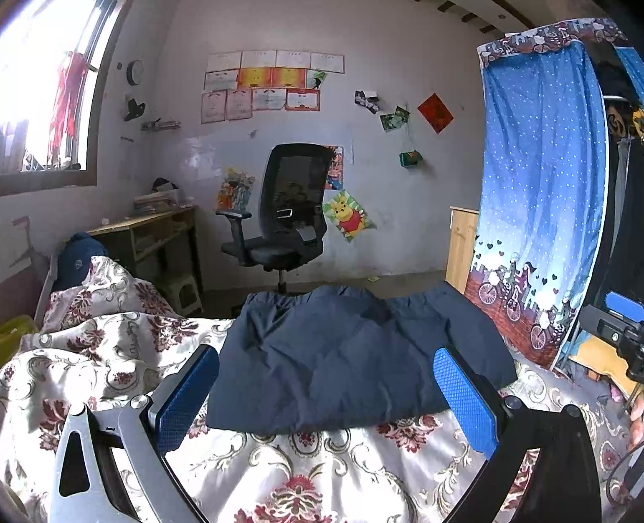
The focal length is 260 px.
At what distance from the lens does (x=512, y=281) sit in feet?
2.899

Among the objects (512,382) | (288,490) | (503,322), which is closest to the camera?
(288,490)

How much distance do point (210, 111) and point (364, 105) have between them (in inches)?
49.17

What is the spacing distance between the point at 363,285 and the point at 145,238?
1624 mm

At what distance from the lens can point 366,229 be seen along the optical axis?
7.014 feet

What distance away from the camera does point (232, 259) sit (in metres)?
1.958

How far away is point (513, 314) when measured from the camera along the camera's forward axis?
0.861 m

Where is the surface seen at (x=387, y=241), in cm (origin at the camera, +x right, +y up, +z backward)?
(57.8, 18.0, -220.9)

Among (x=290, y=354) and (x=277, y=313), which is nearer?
(x=290, y=354)

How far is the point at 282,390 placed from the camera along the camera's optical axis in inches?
12.28

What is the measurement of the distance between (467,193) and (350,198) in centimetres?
130.1

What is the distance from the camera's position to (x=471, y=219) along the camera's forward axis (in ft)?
4.294

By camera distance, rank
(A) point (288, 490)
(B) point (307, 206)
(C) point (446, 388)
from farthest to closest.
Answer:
1. (B) point (307, 206)
2. (A) point (288, 490)
3. (C) point (446, 388)

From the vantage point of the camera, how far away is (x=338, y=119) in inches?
72.43

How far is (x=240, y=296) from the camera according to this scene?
6.093ft

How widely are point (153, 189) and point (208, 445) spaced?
183.3 centimetres

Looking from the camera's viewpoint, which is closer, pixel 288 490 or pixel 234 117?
pixel 288 490

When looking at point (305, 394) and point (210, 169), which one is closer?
point (305, 394)

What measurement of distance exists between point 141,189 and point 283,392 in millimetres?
1809

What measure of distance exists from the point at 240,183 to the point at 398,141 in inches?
54.00

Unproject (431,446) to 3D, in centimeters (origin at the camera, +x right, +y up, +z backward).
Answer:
(17.1, -28.7, -29.3)

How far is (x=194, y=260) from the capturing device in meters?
1.856

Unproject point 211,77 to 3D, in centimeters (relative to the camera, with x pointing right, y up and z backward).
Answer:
(-87.4, 147.7, -150.8)
